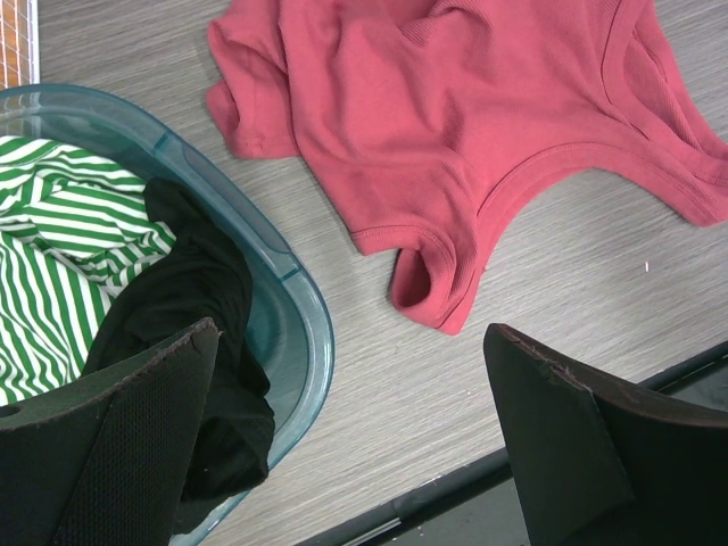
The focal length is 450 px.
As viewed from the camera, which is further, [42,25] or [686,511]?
[42,25]

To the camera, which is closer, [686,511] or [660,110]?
[686,511]

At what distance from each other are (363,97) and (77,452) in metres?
0.282

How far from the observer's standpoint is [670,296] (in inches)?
15.55

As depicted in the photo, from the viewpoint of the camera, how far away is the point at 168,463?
108 millimetres

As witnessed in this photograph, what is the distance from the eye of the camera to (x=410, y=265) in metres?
0.341

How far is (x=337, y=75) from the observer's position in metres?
0.301

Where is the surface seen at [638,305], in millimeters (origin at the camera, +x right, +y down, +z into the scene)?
(241, 26, 390)

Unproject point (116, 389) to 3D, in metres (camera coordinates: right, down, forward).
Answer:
(-0.048, 0.022, 0.086)

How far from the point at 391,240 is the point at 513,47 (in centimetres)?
16.5

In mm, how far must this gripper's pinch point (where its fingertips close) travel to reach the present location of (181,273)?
154

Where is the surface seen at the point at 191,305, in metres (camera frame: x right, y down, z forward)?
(-0.096, 0.017, 0.246)

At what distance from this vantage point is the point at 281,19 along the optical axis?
0.948ft

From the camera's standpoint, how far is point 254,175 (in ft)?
1.077

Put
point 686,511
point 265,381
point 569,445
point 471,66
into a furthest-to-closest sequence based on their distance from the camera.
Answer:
point 471,66, point 265,381, point 569,445, point 686,511

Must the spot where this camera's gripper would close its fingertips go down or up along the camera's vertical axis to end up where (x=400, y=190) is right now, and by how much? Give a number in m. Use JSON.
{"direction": "up", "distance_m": 0.081}

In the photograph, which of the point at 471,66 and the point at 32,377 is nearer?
the point at 32,377

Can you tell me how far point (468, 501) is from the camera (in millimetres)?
375

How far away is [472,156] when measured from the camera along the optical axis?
1.095 ft

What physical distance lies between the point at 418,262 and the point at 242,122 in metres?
0.160

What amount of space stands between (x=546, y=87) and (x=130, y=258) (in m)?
0.331

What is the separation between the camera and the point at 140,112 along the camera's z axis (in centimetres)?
23.8

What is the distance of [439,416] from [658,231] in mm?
251

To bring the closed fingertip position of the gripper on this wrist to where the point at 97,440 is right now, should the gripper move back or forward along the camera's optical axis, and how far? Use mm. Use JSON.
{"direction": "back", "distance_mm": 71}

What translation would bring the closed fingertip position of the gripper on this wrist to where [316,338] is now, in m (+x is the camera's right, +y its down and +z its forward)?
(-0.025, 0.018, 0.111)

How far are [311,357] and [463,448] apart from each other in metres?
0.186

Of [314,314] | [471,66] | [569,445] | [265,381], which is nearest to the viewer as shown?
[569,445]
